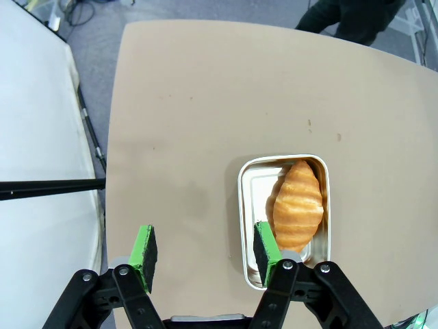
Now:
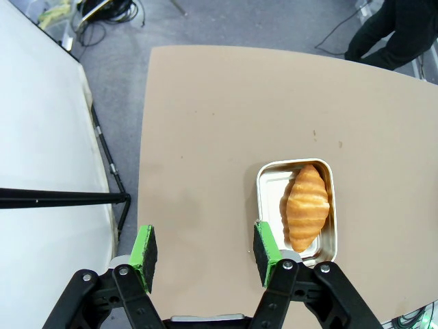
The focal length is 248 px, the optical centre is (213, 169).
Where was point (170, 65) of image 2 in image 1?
[146, 43]
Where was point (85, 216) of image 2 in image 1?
[69, 203]
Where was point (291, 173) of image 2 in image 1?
[280, 169]
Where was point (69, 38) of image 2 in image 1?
[56, 17]
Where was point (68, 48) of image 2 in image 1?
[55, 28]
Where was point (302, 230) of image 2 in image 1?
[291, 238]
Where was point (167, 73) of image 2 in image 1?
[141, 53]
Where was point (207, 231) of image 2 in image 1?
[183, 233]
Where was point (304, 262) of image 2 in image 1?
hidden
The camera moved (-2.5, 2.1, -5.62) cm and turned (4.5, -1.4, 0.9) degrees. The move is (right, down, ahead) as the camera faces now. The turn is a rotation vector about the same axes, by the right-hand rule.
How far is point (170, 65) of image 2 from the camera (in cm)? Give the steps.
In image 1: (146, 43)
Lens distortion: too large to triangulate
Depth ≈ 44.8 cm
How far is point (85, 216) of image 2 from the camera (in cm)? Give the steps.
In image 1: (69, 203)
Lens distortion: too large to triangulate
Depth ≈ 101.5 cm
